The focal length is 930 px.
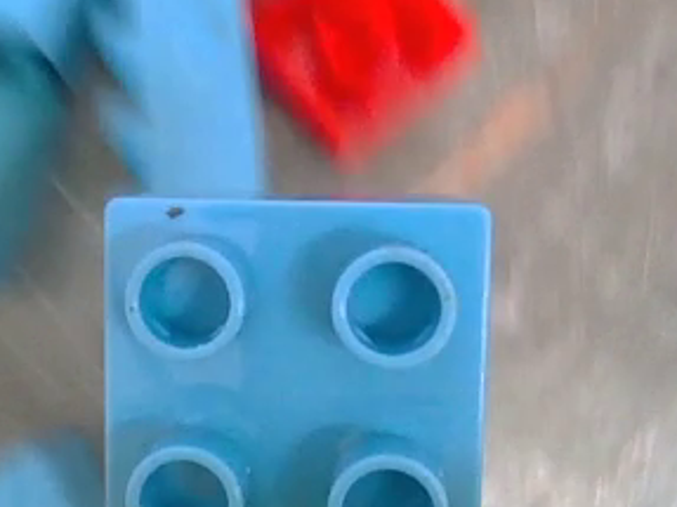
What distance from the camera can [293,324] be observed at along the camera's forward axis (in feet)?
0.256

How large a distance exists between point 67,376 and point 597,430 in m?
0.103

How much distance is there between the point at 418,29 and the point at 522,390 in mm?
72

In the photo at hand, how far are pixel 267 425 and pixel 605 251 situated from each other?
0.409ft

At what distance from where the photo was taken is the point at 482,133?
188 mm

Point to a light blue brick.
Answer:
[298, 416]

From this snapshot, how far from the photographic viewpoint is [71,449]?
0.163 m

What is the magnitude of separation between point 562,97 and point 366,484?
13.0 cm

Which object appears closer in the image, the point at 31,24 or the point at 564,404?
the point at 31,24

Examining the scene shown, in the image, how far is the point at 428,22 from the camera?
168 mm

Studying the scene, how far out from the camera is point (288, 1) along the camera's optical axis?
0.163 metres

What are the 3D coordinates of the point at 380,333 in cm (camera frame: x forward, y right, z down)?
(7.9, 0.4, 0.7)

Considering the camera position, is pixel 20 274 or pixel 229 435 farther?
pixel 20 274

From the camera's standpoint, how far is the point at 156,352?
0.076m

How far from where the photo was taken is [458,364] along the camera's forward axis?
0.078 meters

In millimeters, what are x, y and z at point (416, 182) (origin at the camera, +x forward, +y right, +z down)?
(185, 15, -14)

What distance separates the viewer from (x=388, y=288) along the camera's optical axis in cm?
7.9

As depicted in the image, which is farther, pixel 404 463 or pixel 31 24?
pixel 31 24
